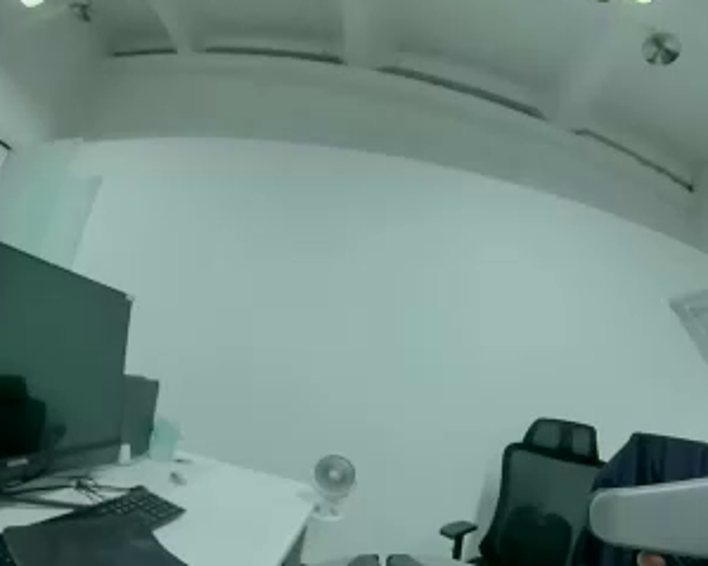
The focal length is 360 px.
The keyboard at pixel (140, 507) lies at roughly 0.6m from the camera.
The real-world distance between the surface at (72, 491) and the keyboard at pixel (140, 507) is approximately 0.2m.
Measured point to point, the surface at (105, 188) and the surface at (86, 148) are 0.6m apart.
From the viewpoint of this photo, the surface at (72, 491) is 0.6m away.
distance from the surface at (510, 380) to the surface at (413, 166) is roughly 1.4m
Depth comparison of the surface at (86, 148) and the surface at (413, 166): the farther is the surface at (86, 148).
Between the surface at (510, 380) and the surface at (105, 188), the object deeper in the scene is the surface at (105, 188).
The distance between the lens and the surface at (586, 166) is 2.2m.
